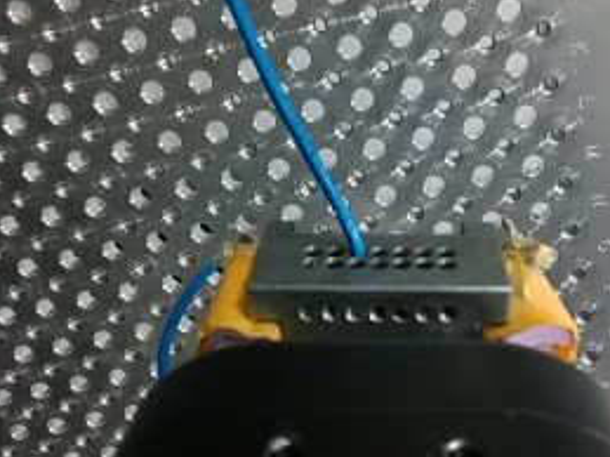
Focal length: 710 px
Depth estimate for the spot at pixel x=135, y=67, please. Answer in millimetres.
Roughly 314 mm.

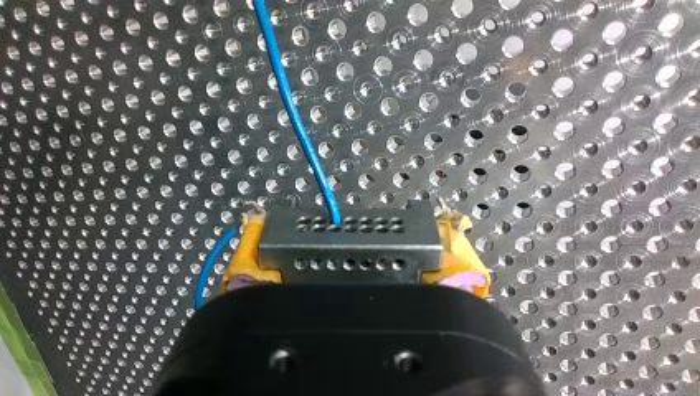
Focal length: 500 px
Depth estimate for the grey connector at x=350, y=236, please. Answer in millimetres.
Roughly 117 mm.

